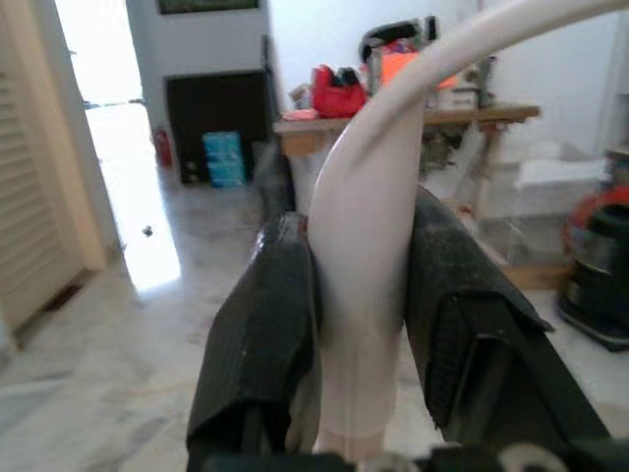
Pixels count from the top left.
estimated depth of the spot at pixel (373, 160): 6.7 cm
3D dist the spot at pixel (208, 456) to the spot at pixel (558, 442): 7.1 cm
the spot at pixel (208, 456) distance from lens: 8.1 cm
the spot at pixel (224, 442) or the spot at pixel (371, 442) farther away: the spot at pixel (371, 442)
